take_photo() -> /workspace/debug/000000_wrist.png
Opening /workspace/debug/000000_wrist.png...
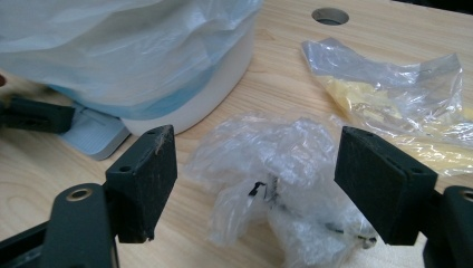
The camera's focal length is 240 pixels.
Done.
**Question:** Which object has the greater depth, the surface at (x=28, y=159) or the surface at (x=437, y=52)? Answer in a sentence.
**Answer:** Between the surface at (x=28, y=159) and the surface at (x=437, y=52), the object deeper in the scene is the surface at (x=437, y=52).

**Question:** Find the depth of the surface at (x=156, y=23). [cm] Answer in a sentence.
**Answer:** The depth of the surface at (x=156, y=23) is 12.6 centimeters.

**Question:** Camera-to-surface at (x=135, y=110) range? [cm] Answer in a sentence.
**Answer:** From the lens, the surface at (x=135, y=110) is about 17.0 centimeters away.

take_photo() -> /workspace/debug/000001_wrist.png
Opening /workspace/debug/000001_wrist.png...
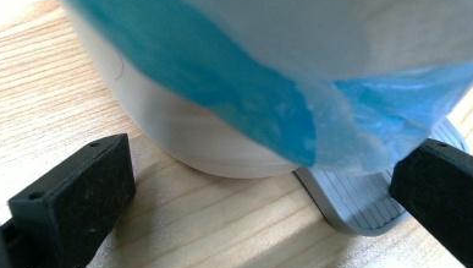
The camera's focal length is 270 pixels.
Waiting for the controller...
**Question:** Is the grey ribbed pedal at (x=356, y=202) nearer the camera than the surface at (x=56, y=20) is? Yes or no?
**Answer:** yes

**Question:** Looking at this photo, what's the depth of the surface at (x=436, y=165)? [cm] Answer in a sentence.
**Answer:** The range from the camera to the surface at (x=436, y=165) is 7.2 centimeters.

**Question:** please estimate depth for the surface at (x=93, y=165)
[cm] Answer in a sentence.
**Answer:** In camera coordinates, the surface at (x=93, y=165) has a depth of 6.4 centimeters.

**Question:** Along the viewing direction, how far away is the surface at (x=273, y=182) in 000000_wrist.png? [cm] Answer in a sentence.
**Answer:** The z-distance from the camera to the surface at (x=273, y=182) in 000000_wrist.png is 13.6 centimeters.

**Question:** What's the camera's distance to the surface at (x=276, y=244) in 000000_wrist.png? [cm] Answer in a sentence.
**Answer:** From where the picture was taken, the surface at (x=276, y=244) in 000000_wrist.png is about 15.6 centimeters away.

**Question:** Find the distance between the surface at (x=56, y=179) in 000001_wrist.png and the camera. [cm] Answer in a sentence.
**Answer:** The surface at (x=56, y=179) in 000001_wrist.png is at a depth of 5.8 centimeters.

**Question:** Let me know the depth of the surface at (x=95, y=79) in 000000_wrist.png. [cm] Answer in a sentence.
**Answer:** The scene depth at the surface at (x=95, y=79) in 000000_wrist.png is 13.8 centimeters.

